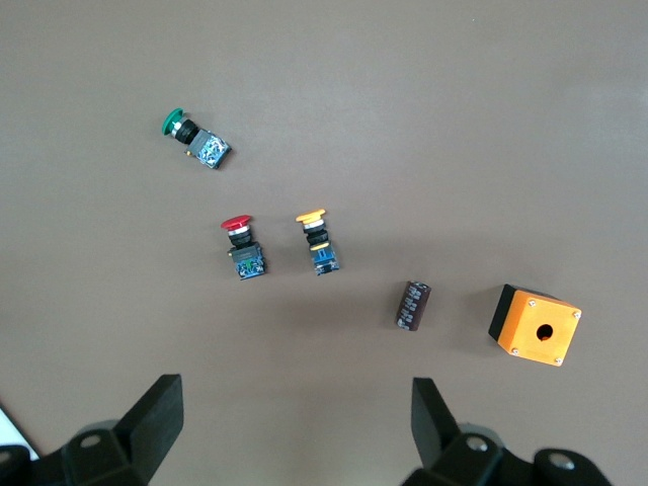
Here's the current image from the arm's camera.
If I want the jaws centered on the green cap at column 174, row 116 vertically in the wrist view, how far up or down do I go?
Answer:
up: 0.176m
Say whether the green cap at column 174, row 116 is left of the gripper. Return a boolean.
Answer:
true
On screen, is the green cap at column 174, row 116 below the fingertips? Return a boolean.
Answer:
false
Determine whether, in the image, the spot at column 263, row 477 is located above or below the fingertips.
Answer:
below
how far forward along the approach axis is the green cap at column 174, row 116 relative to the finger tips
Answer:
about 0.324m
